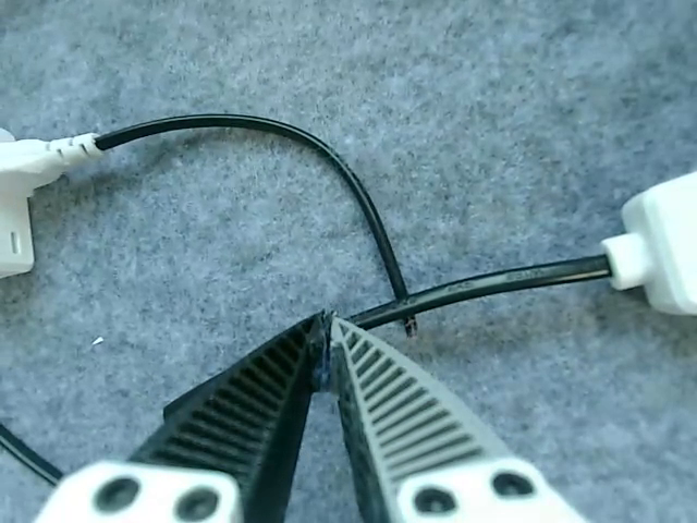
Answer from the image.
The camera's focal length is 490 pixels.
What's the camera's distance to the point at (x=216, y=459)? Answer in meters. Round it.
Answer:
0.08 m
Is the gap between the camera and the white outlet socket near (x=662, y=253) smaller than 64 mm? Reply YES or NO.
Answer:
NO
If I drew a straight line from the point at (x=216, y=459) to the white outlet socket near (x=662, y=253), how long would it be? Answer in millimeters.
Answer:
100 mm
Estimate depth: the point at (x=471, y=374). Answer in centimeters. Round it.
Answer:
13 cm
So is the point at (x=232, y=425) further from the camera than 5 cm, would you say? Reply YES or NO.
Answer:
YES
